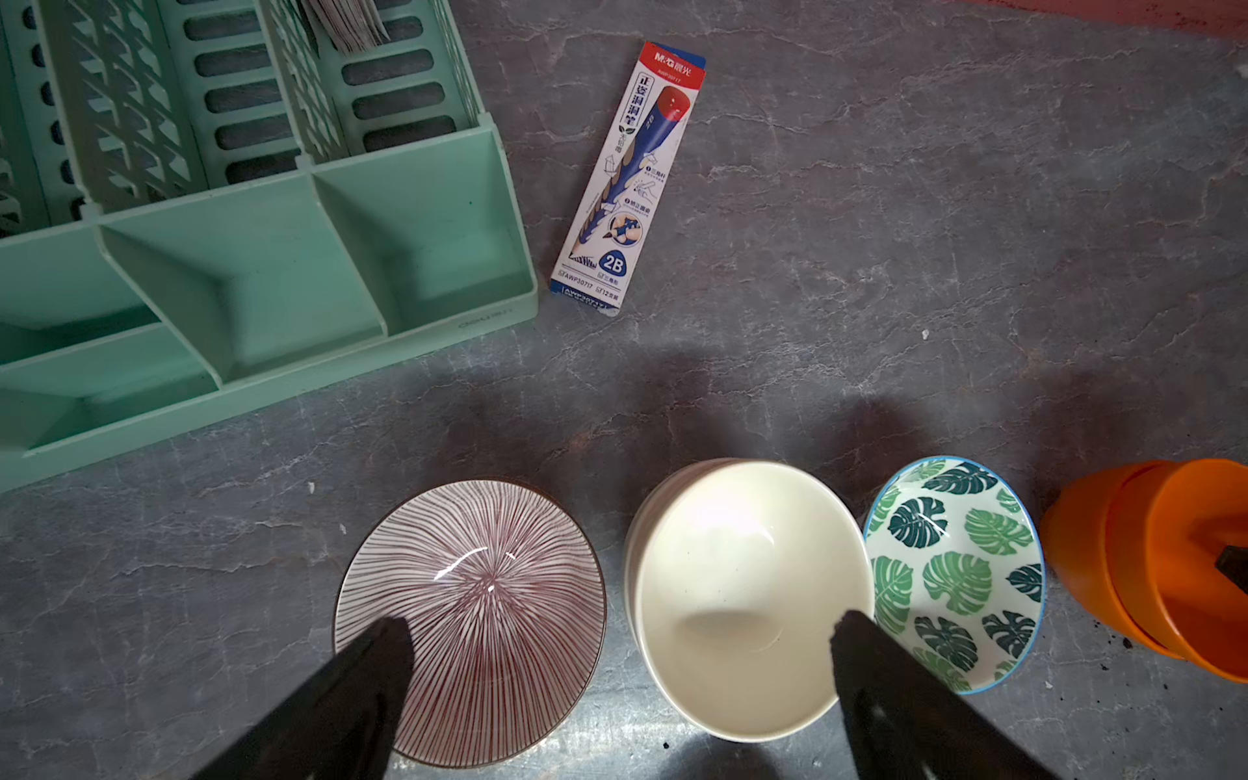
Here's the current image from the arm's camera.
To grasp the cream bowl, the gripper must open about 0.12 metres.
